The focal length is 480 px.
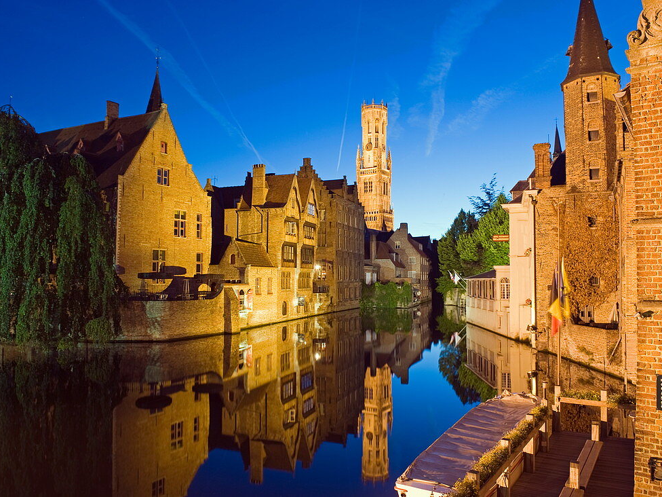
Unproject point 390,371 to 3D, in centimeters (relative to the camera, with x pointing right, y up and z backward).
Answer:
(300, -619, -2410)

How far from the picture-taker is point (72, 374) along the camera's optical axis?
19.9 meters

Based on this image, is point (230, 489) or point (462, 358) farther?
point (462, 358)

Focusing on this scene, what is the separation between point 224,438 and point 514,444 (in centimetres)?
806

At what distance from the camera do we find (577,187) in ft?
89.8

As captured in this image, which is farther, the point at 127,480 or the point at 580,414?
the point at 580,414

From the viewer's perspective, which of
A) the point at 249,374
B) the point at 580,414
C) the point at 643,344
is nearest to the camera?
the point at 643,344

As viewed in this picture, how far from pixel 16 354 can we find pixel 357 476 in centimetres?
2178

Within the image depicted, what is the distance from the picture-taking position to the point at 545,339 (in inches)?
1076

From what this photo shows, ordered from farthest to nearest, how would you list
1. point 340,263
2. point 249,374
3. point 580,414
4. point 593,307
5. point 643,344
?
point 340,263 → point 593,307 → point 249,374 → point 580,414 → point 643,344

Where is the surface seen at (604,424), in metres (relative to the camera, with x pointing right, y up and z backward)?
(6.66, -4.29, -11.60)

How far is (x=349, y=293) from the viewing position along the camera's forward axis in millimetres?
63396

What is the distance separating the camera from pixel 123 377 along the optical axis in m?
19.5

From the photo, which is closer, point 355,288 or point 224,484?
point 224,484

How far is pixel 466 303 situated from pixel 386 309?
19216 millimetres

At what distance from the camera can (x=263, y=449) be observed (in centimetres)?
1289

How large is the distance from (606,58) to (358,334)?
24675 millimetres

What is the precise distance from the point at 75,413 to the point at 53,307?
28.4 feet

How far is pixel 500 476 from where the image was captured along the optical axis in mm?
7953

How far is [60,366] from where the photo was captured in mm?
21630

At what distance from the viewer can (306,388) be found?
19.4 m

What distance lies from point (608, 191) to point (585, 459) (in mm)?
21067

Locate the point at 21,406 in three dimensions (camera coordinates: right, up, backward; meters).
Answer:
(-9.77, -4.98, -15.08)
